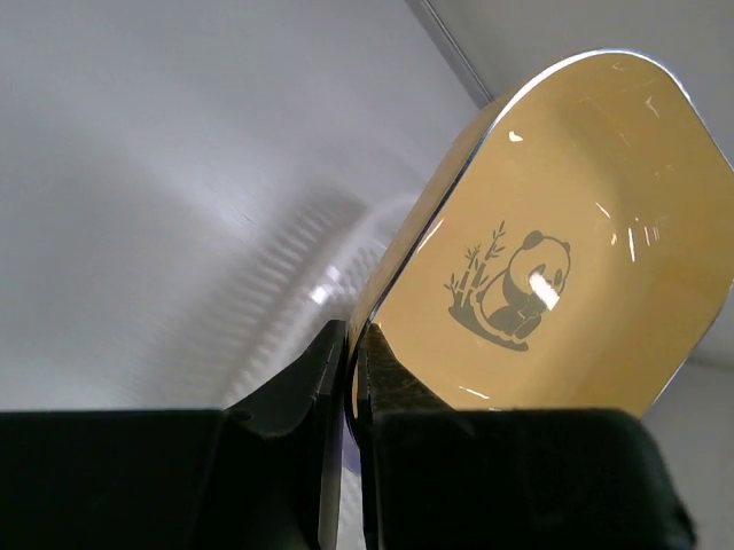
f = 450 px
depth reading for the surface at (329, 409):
8.4 cm
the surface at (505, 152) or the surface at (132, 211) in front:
The surface at (505, 152)
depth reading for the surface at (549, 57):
44.1 cm
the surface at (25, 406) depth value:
29.0 cm
